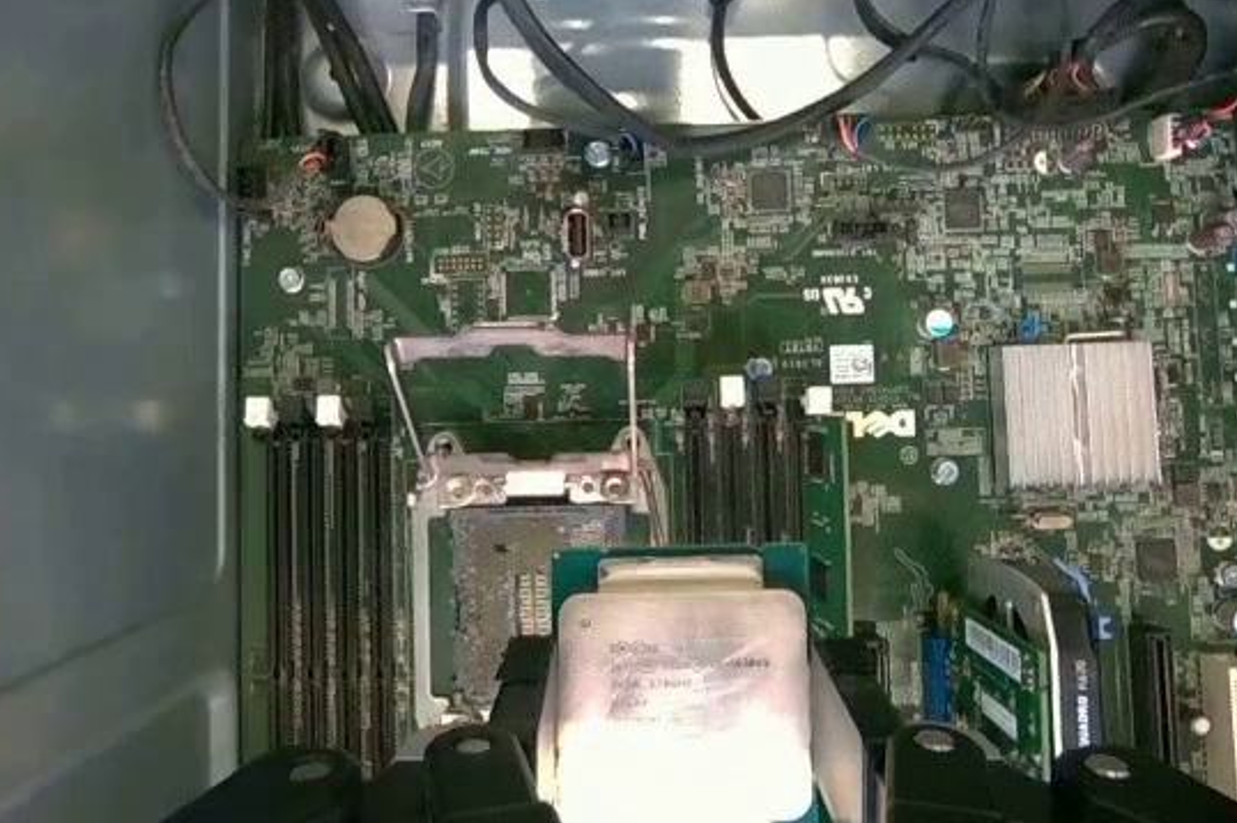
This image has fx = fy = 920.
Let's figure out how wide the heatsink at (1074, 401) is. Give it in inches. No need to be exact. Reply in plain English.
In reality, the heatsink at (1074, 401) is 2in wide.
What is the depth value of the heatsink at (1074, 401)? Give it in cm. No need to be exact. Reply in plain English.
Relative to the camera, the heatsink at (1074, 401) sits at a depth of 26cm.
